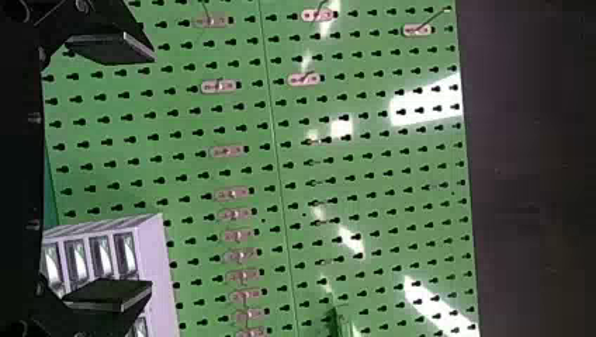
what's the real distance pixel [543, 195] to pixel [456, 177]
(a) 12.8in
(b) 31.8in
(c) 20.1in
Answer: (b) 31.8in
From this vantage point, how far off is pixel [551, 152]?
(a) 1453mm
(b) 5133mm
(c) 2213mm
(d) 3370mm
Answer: (a) 1453mm
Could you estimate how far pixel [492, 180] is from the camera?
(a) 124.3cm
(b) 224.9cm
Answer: (a) 124.3cm
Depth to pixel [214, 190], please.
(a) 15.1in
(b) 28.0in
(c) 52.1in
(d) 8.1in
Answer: (b) 28.0in
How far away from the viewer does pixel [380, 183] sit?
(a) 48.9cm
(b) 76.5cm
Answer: (b) 76.5cm
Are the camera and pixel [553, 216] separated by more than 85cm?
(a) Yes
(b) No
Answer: (a) Yes
